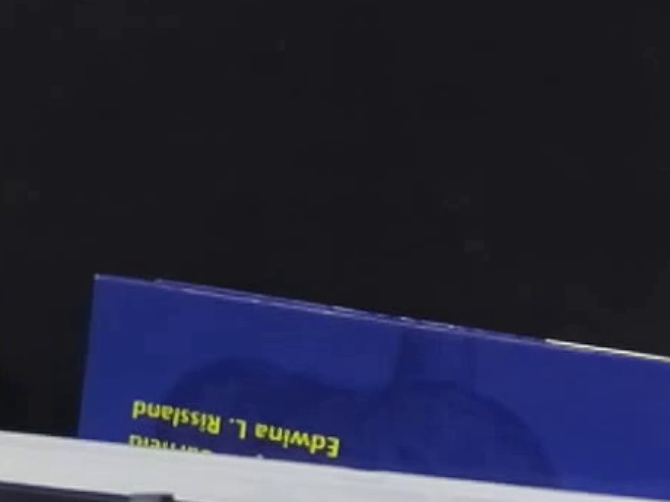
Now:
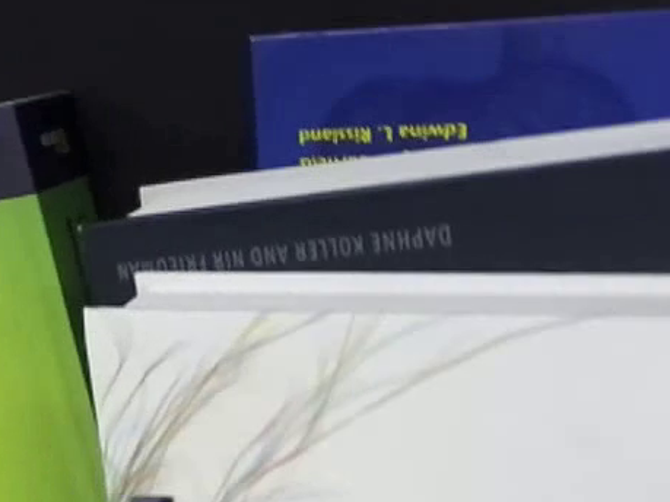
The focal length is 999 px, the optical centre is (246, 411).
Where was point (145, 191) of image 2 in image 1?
out of view
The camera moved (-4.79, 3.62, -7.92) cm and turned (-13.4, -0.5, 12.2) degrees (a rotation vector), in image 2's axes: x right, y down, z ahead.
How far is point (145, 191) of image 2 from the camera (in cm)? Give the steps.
Same point in image 1: out of view, so can't triangulate
Depth ≈ 33.6 cm
